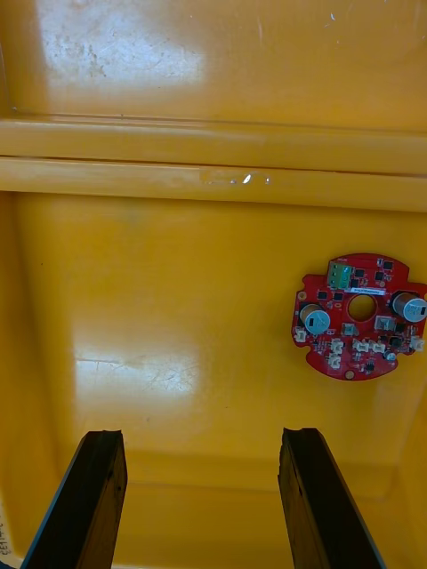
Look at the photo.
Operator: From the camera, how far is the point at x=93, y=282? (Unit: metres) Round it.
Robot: around 0.25 m
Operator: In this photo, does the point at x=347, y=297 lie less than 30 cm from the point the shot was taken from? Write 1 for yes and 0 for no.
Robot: 1
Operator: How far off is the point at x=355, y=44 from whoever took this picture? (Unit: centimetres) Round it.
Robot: around 19 cm
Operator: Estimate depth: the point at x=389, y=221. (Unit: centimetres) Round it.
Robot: around 22 cm
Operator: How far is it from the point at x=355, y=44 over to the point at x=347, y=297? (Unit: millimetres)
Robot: around 149 mm
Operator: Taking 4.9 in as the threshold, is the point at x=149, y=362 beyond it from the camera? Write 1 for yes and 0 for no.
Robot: 1
